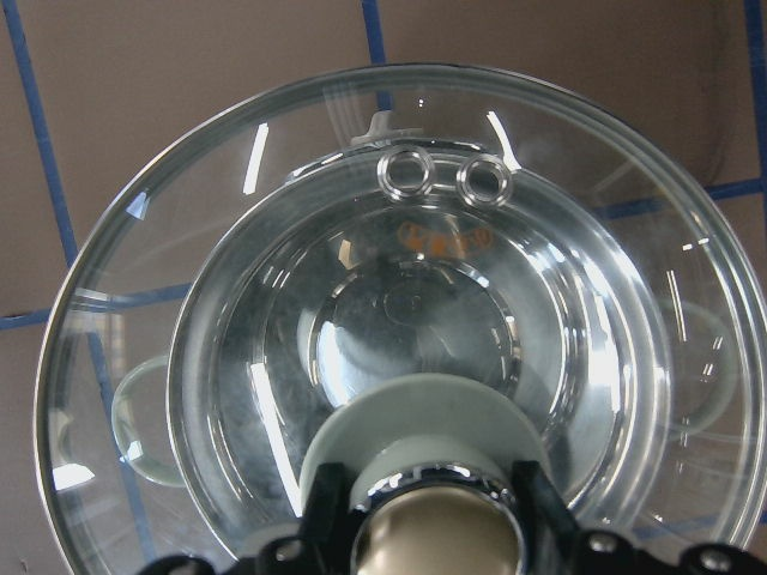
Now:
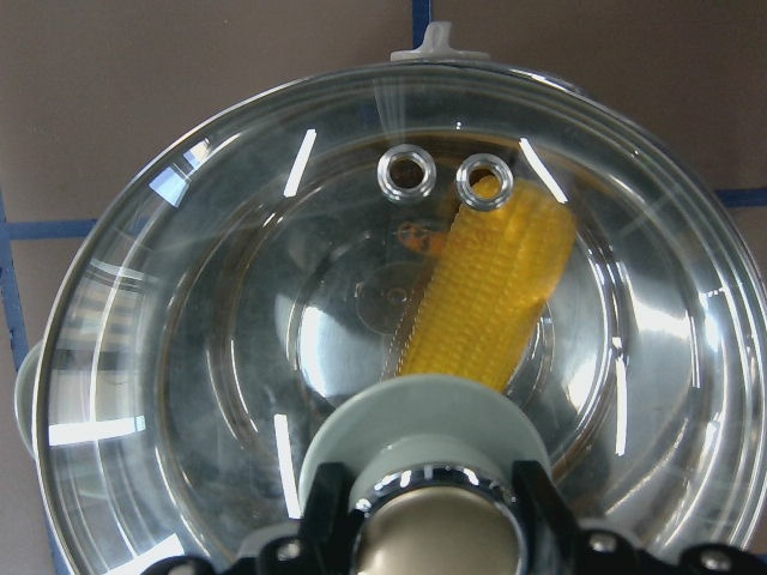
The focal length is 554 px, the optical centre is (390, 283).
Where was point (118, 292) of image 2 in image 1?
[177, 335]
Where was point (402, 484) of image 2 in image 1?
moved
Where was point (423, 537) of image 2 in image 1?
moved
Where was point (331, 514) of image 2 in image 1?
on the gripper
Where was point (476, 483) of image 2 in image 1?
moved
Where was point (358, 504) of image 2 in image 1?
moved
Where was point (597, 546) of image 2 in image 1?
on the gripper
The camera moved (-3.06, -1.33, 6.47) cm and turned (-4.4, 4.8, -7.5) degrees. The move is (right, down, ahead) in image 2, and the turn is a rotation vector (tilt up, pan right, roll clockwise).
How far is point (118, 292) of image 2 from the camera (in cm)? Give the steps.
Same point in image 1: (177, 335)
Lens distortion: small
Without the rotation = (177, 335) rotated by (4.4, -4.8, 7.5) degrees = (120, 261)
Shift in y = 261 − 292 = -31 px
Pixels from centre = 261 − 283 = -22 px
Depth = (focal length × move down − pixels from centre × move ahead) ÷ shift = (554 × (-1.33) − (-22) × 6.47) ÷ (-31) = (-736.82 − (-142.34)) ÷ (-31) = -594.48 ÷ (-31) = 19.2 cm
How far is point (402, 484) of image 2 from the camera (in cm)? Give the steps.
Same point in image 1: it moved, so can't triangulate
Estimated depth ≈ 12.9 cm
